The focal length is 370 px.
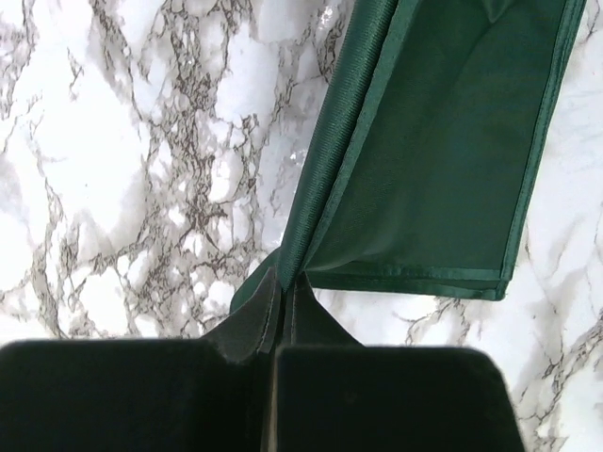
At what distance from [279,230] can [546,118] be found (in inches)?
7.62

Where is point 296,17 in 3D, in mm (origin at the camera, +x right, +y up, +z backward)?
(-5, 140, -240)

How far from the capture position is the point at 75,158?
0.274m

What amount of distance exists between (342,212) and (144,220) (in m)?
0.157

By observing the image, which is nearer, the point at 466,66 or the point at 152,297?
the point at 466,66

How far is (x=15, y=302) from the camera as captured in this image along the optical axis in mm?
306

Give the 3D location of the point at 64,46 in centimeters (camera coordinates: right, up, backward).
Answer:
(-16.9, 13.0, -25.7)

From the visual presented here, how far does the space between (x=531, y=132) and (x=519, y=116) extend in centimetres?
1.4

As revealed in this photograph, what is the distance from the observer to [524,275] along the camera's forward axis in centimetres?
26.5

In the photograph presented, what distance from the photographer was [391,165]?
232mm

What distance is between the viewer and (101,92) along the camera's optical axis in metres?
0.262

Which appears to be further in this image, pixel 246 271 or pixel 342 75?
pixel 246 271

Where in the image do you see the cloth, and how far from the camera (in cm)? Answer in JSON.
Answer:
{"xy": [415, 160], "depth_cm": 24.1}

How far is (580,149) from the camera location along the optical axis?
0.243 meters

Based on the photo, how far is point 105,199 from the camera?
0.915 ft

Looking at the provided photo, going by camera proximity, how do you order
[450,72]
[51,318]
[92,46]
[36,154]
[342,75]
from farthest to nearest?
[51,318], [36,154], [92,46], [450,72], [342,75]

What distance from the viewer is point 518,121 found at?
0.781 ft

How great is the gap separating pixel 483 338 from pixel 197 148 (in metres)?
0.256
